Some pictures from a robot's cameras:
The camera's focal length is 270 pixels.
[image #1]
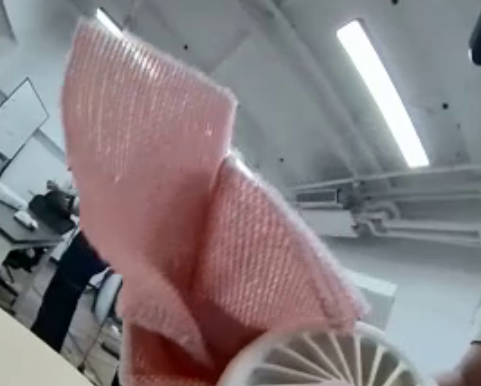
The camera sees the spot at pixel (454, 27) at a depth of 1.74 m.
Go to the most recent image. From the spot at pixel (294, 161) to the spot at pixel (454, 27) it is 2.88 m.
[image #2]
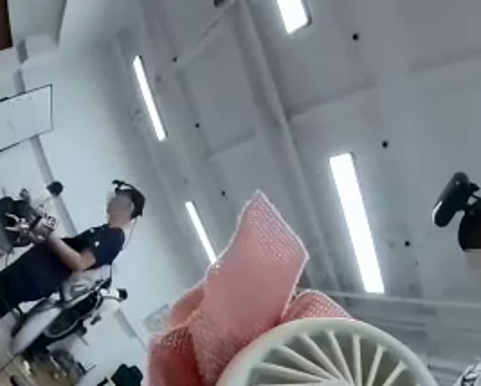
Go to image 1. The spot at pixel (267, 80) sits 3.49 m from the camera.
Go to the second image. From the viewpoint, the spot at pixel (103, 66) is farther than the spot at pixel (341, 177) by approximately 2.82 m.
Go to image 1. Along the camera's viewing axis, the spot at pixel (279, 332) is 0.09 m out.
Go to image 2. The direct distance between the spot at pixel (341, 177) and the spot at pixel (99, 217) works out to 4.03 m.
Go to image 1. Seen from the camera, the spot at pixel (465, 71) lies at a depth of 1.88 m.
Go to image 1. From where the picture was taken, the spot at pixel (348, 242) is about 3.77 m away.
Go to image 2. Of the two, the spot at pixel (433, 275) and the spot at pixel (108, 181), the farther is the spot at pixel (108, 181).
